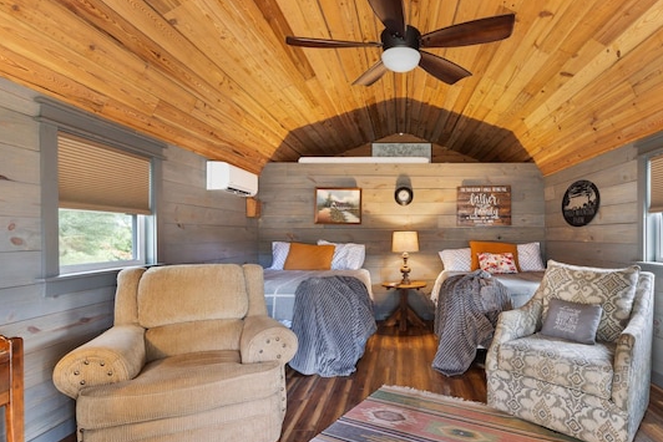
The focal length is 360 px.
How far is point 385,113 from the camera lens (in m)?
4.70

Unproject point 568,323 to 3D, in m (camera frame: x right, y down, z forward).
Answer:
(1.51, 0.65, 2.21)

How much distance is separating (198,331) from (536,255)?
3852 mm

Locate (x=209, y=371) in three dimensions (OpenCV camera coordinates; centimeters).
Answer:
(-60, 75, 178)

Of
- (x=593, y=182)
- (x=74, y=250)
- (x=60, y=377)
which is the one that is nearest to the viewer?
(x=60, y=377)

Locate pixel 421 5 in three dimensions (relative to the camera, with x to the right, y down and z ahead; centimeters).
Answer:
(61, -143, 245)

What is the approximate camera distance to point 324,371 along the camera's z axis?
2.92m

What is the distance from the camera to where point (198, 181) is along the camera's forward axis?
12.1 ft

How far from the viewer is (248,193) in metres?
4.43

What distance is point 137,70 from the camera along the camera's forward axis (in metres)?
2.31

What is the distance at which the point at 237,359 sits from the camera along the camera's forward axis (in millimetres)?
2054

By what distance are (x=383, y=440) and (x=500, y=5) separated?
2.68 metres

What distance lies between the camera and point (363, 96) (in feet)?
13.5

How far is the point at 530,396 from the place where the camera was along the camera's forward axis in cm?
206

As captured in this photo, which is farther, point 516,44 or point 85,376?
point 516,44

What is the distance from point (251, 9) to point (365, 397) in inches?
105

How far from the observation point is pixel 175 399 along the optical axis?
5.44 feet

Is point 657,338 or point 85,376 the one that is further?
point 657,338

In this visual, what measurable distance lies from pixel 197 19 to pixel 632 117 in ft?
10.2

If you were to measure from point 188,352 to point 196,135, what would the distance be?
1.99m

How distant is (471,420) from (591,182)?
108 inches

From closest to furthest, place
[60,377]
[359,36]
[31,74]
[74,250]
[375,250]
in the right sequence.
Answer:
1. [60,377]
2. [31,74]
3. [74,250]
4. [359,36]
5. [375,250]

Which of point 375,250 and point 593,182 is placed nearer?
point 593,182
